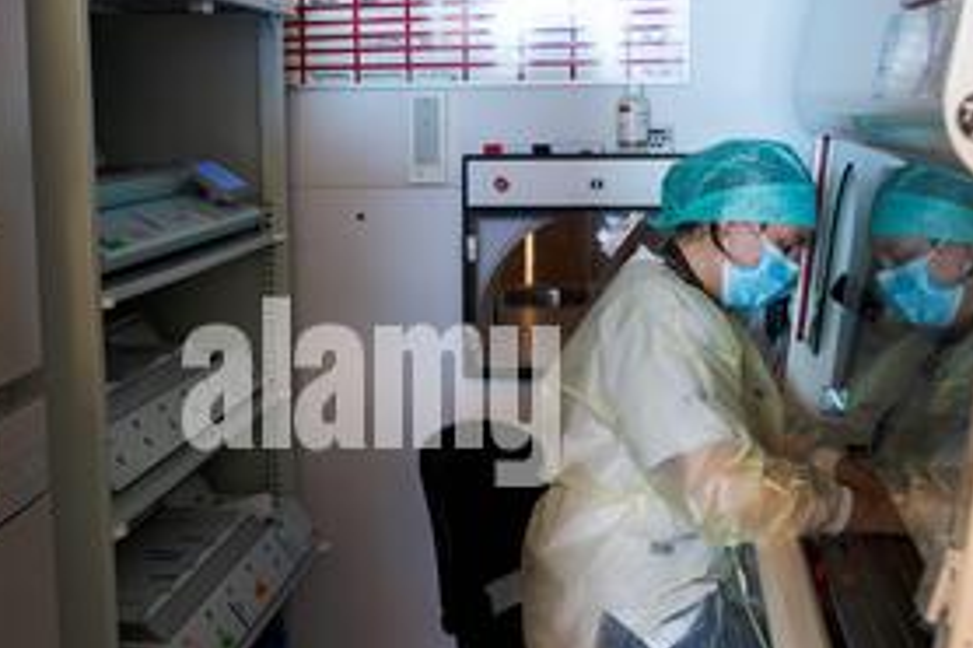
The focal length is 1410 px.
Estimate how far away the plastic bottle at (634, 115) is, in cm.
279.9
